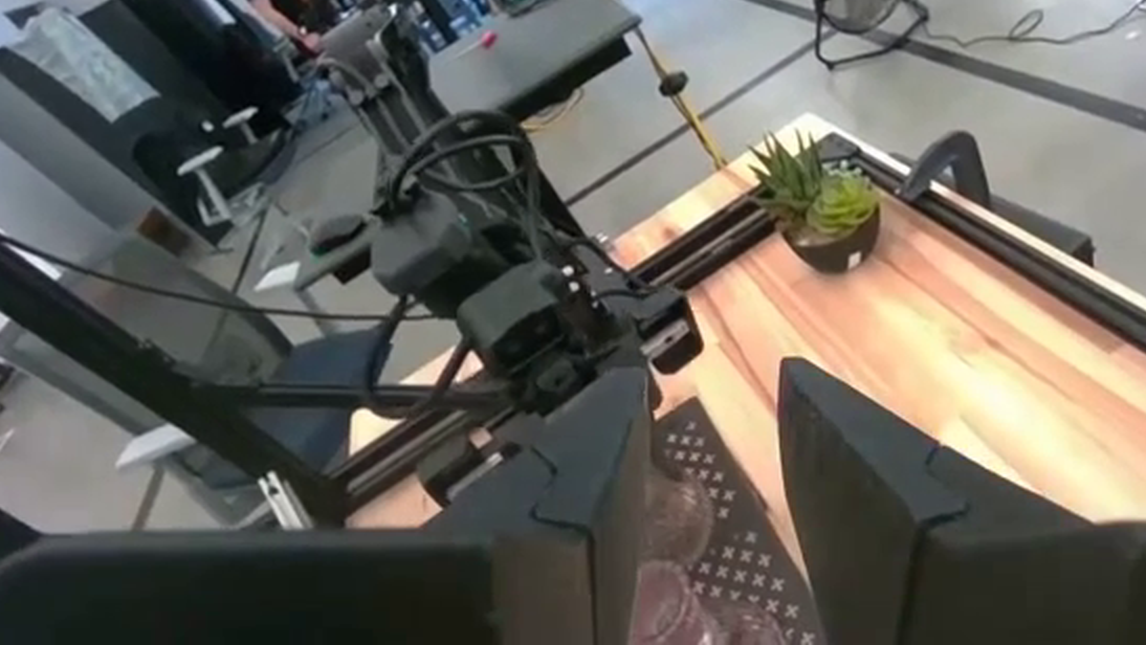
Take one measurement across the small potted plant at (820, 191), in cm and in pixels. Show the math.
True size ~ 9.6 cm
Edge pixels: (786, 242), (839, 163)
Size in the image = sqrt((839 - 786)**2 + (242 - 163)**2) = 95 px
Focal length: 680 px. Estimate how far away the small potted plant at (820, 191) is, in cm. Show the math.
Depth = focal length * true size / size in the image = 680 * 9.6 / 95 = 68.7 cm
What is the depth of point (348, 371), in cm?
189.4
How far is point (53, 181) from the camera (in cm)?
411.7
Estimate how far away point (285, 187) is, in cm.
441.1
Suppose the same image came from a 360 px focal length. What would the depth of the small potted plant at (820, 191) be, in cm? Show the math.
Depth = focal length * true size / size in the image = 360 * 9.6 / 95 = 36.4 cm
